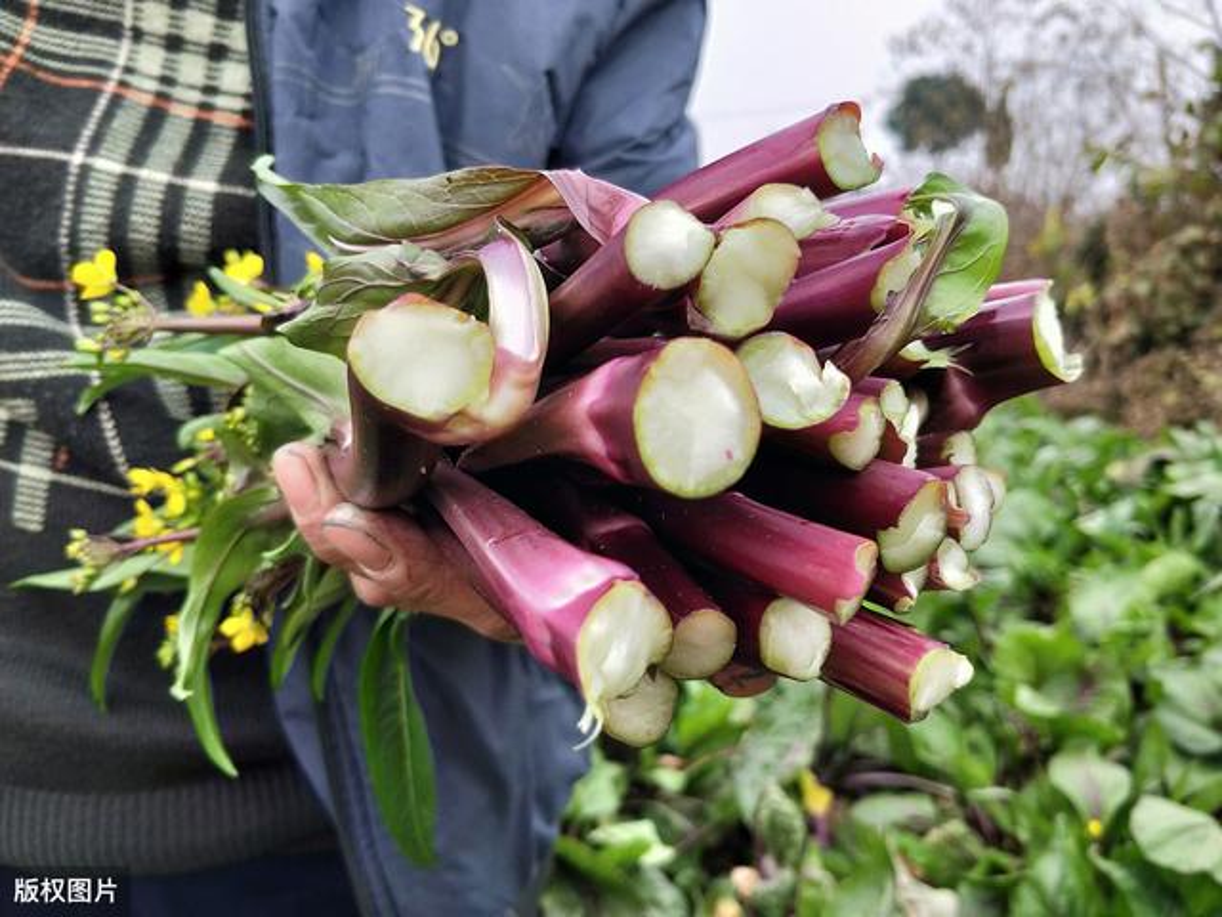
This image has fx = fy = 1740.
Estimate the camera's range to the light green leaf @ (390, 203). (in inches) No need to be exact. 19
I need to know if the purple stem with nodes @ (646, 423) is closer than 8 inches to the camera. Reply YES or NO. NO.
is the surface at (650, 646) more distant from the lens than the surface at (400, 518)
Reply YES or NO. NO.
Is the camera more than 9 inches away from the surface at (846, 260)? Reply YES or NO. YES.
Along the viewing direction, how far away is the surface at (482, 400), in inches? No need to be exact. 16
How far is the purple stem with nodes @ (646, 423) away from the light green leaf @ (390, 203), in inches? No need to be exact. 5
